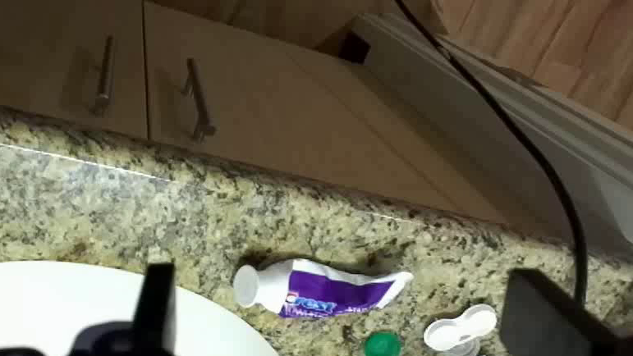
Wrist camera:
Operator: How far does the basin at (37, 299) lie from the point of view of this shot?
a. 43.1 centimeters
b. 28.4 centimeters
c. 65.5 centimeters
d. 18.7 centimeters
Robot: a.
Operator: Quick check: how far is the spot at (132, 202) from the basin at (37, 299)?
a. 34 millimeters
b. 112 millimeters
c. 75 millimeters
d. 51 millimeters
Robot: b.
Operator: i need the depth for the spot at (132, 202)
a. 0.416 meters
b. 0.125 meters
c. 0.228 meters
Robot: a.
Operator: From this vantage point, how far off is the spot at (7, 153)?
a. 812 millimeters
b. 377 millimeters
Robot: b.
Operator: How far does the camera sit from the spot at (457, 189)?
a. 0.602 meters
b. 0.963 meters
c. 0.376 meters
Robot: a.
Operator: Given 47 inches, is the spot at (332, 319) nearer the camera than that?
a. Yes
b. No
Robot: a.
